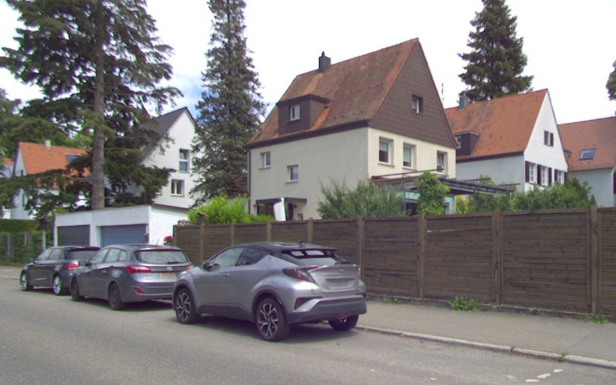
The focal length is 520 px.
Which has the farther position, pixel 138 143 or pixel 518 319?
pixel 138 143

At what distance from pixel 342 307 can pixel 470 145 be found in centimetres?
3041

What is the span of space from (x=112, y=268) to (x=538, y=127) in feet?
99.5

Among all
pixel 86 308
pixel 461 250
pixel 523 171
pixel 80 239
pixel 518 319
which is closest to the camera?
pixel 518 319

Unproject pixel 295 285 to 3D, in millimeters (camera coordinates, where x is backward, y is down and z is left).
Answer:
(-7927, 1372, 171)

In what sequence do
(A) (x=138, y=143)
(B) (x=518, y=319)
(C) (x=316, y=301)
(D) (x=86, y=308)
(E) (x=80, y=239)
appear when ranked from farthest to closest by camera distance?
(A) (x=138, y=143)
(E) (x=80, y=239)
(D) (x=86, y=308)
(B) (x=518, y=319)
(C) (x=316, y=301)

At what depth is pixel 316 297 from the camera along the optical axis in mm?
7863

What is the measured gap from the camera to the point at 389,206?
17030 mm

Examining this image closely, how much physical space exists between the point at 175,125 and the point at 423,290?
36.2 metres

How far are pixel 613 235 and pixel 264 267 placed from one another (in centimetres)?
586

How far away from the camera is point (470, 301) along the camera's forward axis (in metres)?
10.3

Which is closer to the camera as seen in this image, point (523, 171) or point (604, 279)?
point (604, 279)

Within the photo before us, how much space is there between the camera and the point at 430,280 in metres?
11.1

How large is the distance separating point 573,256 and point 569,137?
4270 centimetres

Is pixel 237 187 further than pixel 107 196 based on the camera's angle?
No

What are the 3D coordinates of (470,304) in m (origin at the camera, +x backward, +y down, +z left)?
(-10.19, 2.20, -3.30)

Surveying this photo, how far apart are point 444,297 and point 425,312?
23.8 inches

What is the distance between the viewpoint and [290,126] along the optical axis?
2861cm

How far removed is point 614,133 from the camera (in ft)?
142

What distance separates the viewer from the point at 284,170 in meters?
28.5

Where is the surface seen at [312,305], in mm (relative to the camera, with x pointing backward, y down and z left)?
(-7787, 1646, -80)

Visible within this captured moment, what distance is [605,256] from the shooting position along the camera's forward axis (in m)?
8.34

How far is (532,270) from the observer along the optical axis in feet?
30.5
